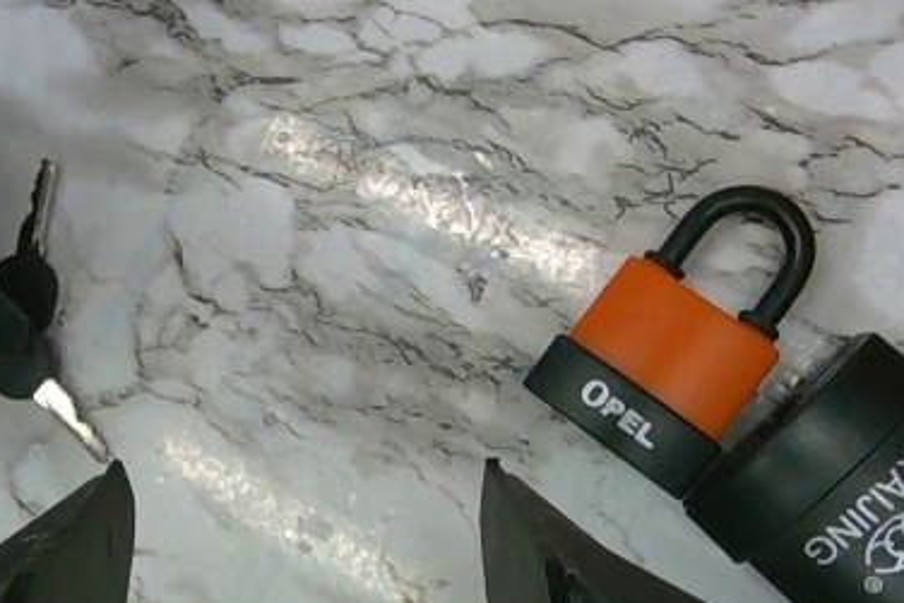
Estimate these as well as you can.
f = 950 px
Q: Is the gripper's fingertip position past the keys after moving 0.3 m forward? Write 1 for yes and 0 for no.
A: 1
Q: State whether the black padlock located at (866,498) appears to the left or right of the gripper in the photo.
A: right
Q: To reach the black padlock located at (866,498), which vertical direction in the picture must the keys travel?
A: down
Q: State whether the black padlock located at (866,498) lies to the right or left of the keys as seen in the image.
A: right
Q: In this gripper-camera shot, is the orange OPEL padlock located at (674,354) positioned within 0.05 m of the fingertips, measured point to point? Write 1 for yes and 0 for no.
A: 0
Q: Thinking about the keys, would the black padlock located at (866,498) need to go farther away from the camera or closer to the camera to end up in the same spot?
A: farther
